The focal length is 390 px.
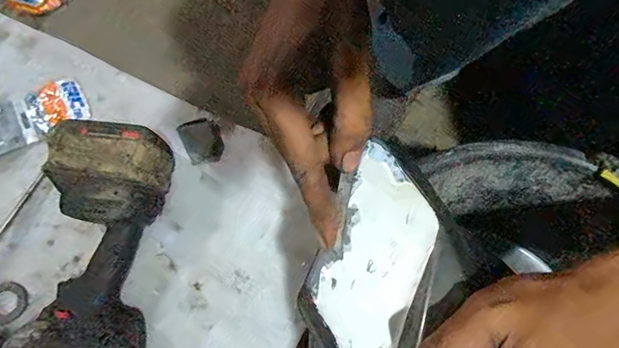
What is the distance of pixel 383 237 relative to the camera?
23.3 centimetres

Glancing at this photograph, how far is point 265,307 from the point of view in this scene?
0.433 m

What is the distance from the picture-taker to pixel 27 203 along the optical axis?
48.1 centimetres

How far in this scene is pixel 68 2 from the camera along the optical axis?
62.3 centimetres

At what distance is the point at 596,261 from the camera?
0.204 m

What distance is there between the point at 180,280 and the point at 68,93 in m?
0.306

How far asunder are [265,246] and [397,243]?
0.813ft

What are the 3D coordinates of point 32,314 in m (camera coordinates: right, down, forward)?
(-0.307, 0.156, 0.446)

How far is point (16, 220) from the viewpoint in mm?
476

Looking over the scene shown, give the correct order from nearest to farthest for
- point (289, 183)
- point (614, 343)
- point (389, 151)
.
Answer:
point (614, 343)
point (389, 151)
point (289, 183)

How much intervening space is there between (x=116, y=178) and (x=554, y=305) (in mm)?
405

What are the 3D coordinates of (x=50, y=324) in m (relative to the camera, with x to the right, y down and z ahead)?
(-0.260, 0.152, 0.403)

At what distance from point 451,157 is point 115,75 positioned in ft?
1.556

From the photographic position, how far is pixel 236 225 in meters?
0.469

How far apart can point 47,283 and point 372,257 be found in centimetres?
41.3

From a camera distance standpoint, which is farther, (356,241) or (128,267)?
(128,267)

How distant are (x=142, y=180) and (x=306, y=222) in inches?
7.32

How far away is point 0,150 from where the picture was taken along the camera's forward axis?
511mm

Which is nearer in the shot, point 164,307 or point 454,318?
point 454,318

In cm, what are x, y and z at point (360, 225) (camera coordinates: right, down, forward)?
(3.2, 3.2, 23.8)

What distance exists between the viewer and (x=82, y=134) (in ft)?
1.430

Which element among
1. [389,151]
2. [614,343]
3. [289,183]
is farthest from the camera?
[289,183]

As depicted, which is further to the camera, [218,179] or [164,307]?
[218,179]
